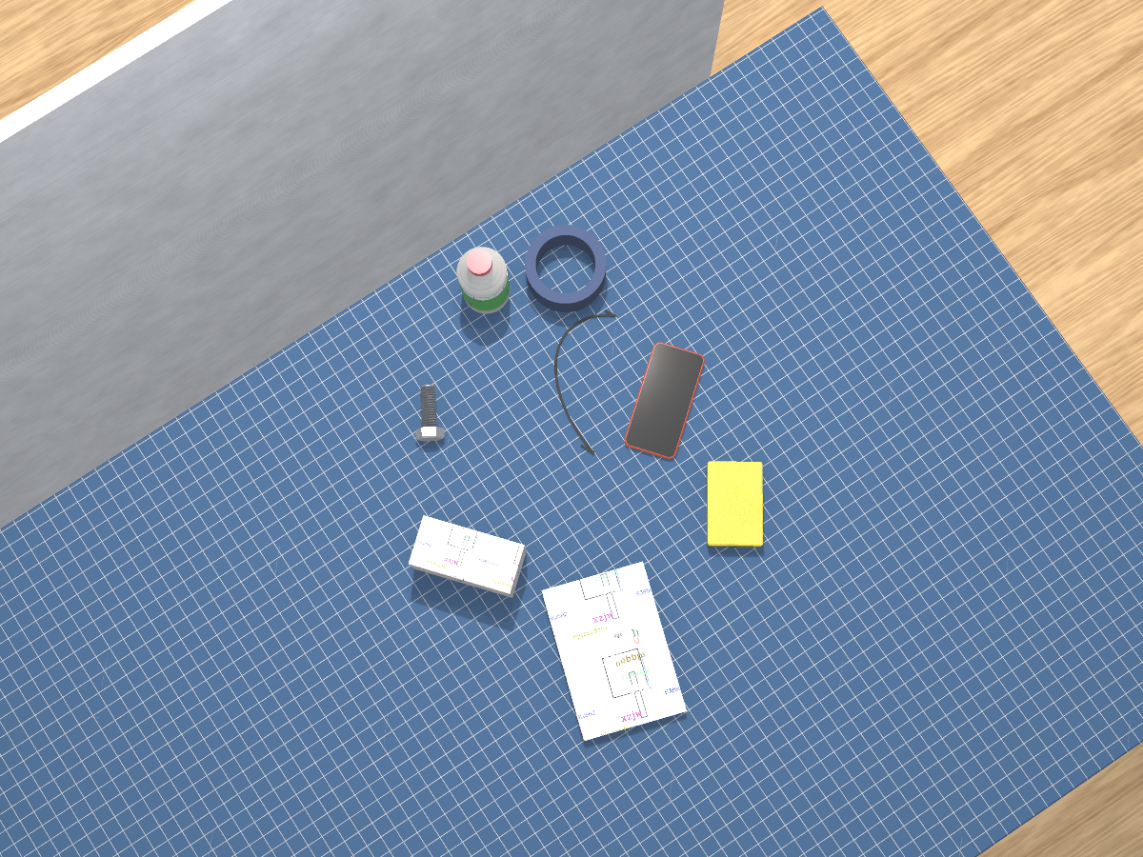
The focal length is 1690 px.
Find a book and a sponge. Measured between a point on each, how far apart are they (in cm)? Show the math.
Book: at (613, 650), depth ≈ 209.3 cm
Sponge: at (734, 504), depth ≈ 211.2 cm
Offset in the image plane ≈ 23.6 cm
Depth offset = 211.2 - 209.3 = 1.9 cm
Distance = √(offset in the image plane² + depth offset²) = √(23.6² + 1.9²) = 23.7 cm
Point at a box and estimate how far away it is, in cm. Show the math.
Pixel: (468, 556)
Edge pixels: (416, 541), (519, 571)
Span in the image = √((519 - 416)² + (571 - 541)²) = 107 px
True span ≈ 13.1 cm
Depth = focal length · true span / span in the image = 1690 · 13.1 / 107 = 206.9 cm
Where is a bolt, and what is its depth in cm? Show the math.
Pixel: (429, 416)
Edge pixels: (423, 386), (430, 440)
Span in the image = √((430 - 423)² + (440 - 386)²) = 54 px
True span ≈ 7.1 cm
Depth = focal length · true span / span in the image = 1690 · 7.1 / 54 = 222.2 cm
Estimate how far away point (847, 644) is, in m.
2.11
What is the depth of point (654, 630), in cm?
209.6
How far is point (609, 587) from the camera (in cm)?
210.6
